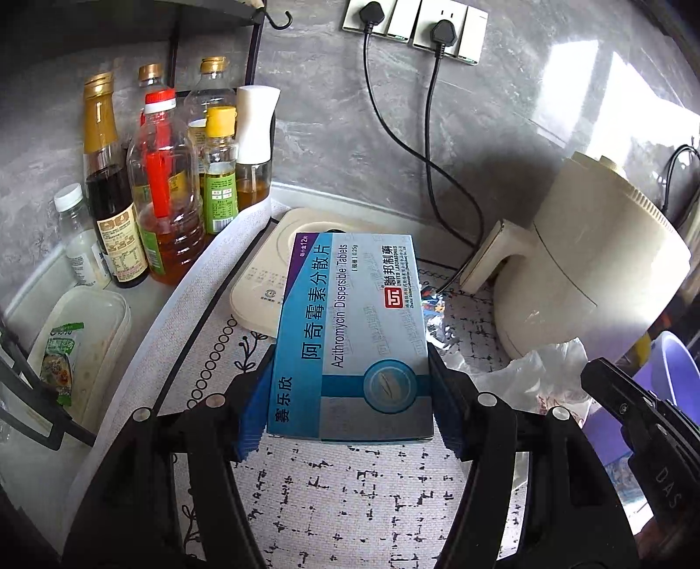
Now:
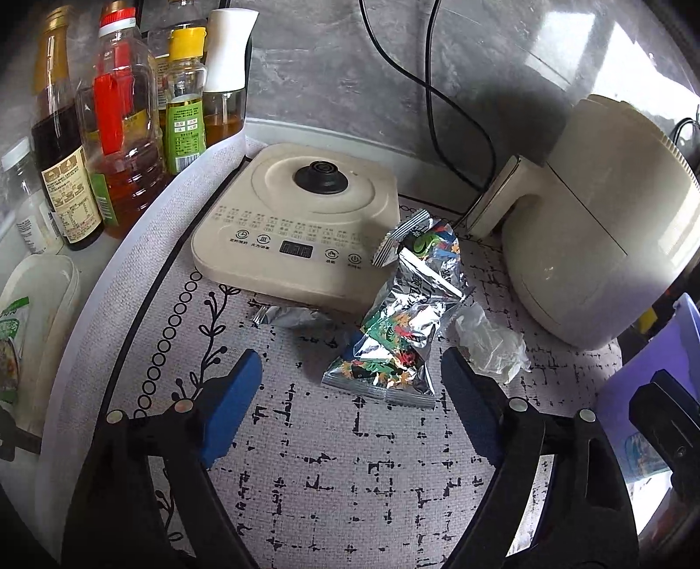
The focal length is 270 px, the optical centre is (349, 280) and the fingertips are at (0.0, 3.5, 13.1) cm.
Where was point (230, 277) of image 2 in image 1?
[259, 327]
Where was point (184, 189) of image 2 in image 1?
[220, 249]
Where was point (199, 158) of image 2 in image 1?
[232, 222]
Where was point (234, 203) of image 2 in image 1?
[263, 266]
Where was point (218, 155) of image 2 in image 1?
[249, 218]
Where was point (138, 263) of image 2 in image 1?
[185, 309]
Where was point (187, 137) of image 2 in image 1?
[223, 204]
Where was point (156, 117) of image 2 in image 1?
[198, 189]
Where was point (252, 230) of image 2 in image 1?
[278, 290]
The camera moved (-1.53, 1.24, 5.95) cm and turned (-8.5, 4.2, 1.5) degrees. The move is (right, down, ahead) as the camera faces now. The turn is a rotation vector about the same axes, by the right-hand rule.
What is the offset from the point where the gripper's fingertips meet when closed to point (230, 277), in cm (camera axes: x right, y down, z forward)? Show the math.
Same point in image 1: (259, 327)
Lens distortion: too large to triangulate
Depth ≈ 17.6 cm
Right of the camera ≈ -8.3 cm
Down from the camera ≈ -0.2 cm
Offset = (right, down, depth) - fingertips = (-8.3, -0.2, 17.6) - (0.0, 3.5, 13.1) = (-8.3, -3.7, 4.5) cm
If I closed now, would that point be between the fingertips? no
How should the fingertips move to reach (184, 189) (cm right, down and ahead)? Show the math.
Same point in image 1: (220, 249)
Lens distortion: too large to triangulate
Depth ≈ 21.7 cm
Right of the camera ≈ -16.1 cm
Down from the camera ≈ -8.9 cm
Offset = (right, down, depth) - fingertips = (-16.1, -8.9, 21.7) - (0.0, 3.5, 13.1) = (-16.1, -12.4, 8.6) cm
If I closed now, would that point be between the fingertips? no
